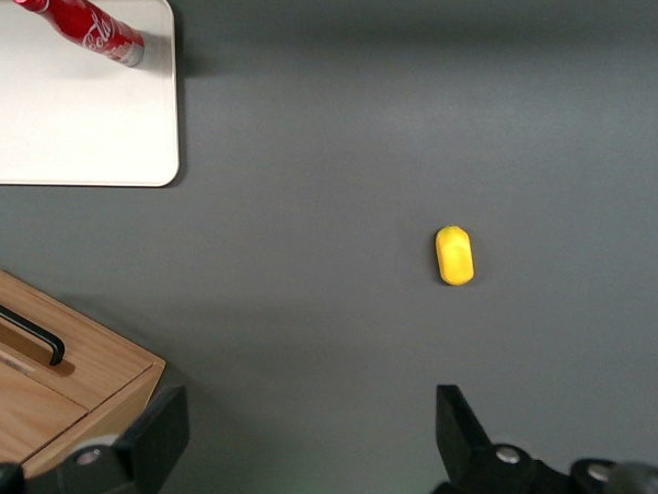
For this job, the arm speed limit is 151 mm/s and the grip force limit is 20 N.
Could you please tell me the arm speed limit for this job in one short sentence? The arm speed limit is 151 mm/s.
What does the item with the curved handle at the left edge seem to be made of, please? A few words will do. Light brown wood
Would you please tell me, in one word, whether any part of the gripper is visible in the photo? Yes
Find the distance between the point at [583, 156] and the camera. Looks like 561 millimeters.
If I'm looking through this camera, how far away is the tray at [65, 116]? I'd estimate 624 millimeters.
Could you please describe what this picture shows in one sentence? A robot gripper is above a grey surface that holds a small yellow object, a pale tray with a red bottle on it, and a wooden piece of furniture with a black handle.
